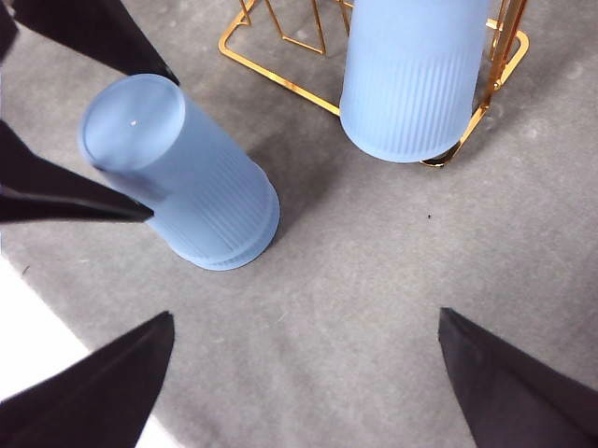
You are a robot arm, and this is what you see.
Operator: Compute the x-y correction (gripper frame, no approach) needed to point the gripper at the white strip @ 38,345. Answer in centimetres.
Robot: 19.8 centimetres left, 12.5 centimetres down
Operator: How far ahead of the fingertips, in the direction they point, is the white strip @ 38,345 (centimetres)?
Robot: around 15.4 centimetres
